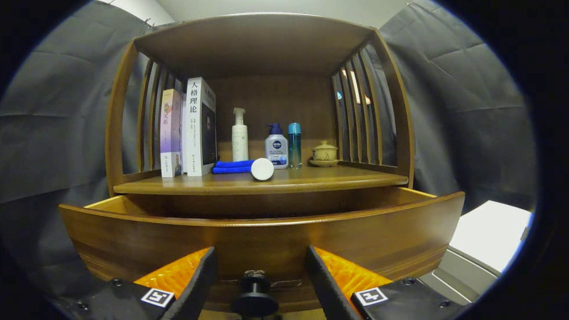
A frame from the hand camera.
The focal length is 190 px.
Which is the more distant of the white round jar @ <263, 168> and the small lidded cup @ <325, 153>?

the small lidded cup

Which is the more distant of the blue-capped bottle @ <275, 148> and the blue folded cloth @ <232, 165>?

the blue-capped bottle

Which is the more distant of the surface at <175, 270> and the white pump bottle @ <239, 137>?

the white pump bottle @ <239, 137>

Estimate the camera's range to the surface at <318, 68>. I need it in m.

0.555m

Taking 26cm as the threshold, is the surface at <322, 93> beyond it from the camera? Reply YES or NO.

YES

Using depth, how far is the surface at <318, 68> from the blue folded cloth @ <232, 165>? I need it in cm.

45.5cm

